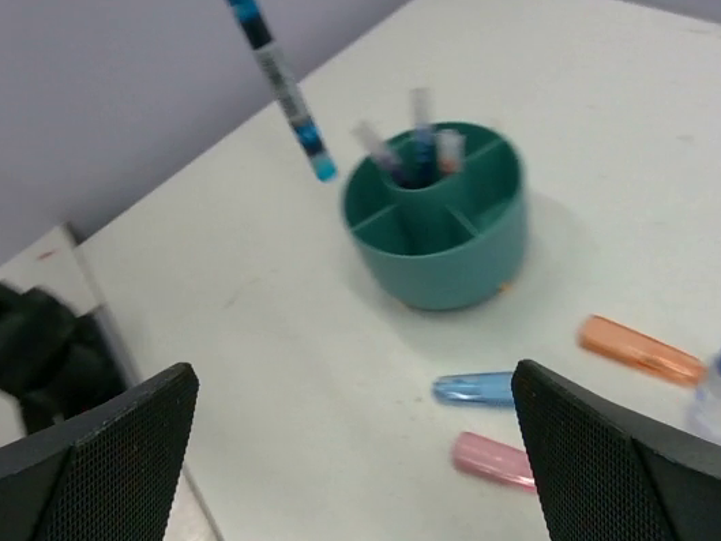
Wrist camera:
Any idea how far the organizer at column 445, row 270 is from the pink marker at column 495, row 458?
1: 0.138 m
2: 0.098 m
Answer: 1
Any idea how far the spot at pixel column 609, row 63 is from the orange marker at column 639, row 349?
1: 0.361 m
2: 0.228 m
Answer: 1
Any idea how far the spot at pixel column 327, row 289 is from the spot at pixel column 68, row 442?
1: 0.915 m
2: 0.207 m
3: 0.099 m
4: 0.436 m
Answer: 4
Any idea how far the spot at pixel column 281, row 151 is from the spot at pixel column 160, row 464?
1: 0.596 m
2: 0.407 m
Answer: 1
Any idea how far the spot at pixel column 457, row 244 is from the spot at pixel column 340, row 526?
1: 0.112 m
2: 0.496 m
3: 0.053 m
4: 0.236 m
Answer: 4
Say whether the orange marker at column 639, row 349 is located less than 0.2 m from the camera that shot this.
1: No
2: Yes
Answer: 1
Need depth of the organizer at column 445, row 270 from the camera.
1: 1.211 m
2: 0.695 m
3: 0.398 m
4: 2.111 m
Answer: 3
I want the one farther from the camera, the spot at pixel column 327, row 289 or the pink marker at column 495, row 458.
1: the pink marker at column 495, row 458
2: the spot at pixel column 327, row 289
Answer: 2
